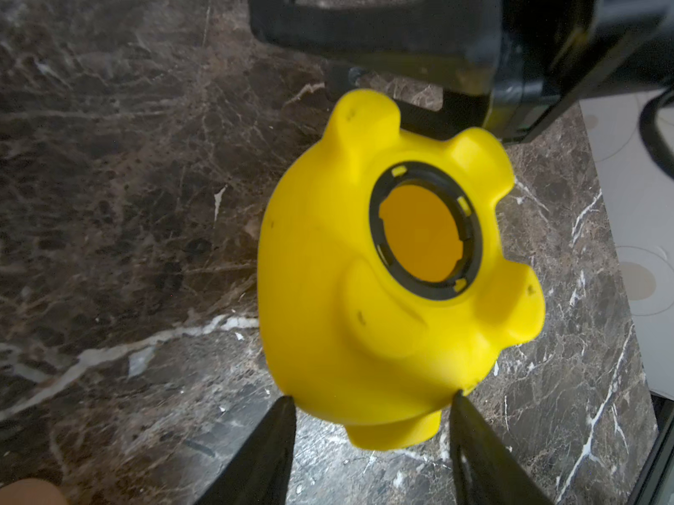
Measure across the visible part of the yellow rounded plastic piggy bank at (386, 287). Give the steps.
Actual span ≈ 10.7 cm
Endpoints: (299, 406), (496, 139)
Span in pixels = √((496 − 299)² + (406 − 139)²) = 332 px
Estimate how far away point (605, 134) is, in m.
0.381
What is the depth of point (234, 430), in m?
0.145
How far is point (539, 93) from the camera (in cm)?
8.3
